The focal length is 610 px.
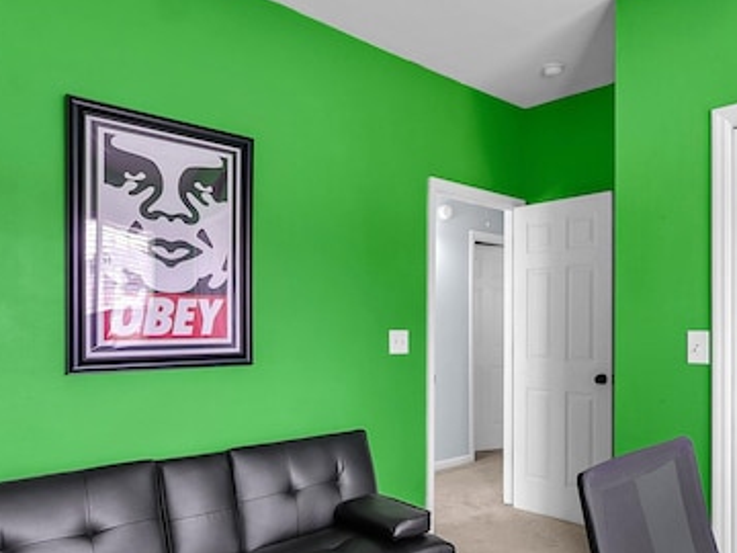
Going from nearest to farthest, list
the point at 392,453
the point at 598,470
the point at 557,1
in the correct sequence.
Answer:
the point at 598,470
the point at 557,1
the point at 392,453

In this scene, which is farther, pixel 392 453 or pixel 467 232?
pixel 467 232

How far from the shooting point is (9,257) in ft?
7.97

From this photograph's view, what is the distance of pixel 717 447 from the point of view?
2.28 m

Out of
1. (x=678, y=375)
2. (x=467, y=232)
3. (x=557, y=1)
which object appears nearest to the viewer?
(x=678, y=375)

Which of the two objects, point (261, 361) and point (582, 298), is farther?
point (582, 298)

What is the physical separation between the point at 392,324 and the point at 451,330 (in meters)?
1.92

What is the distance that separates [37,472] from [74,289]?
67 centimetres

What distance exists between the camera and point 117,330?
2.59 m

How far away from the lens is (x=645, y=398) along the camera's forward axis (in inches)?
101

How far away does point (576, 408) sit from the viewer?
376 centimetres

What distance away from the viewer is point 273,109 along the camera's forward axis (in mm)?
3133

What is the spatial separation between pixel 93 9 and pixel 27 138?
1.92ft

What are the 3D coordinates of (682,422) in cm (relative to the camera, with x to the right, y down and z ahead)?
(136, 63, 242)

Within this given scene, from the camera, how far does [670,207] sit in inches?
99.7

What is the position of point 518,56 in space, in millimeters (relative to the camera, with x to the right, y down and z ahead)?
(880, -1259, 3517)

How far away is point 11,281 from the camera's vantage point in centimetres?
242

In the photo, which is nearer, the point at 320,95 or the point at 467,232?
the point at 320,95

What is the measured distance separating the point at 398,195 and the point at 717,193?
1760 mm

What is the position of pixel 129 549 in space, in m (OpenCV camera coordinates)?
(-0.82, 0.97, 2.28)

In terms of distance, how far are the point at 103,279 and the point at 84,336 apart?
23 centimetres

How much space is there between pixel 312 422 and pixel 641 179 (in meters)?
1.99

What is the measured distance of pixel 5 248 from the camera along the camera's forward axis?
95.3 inches
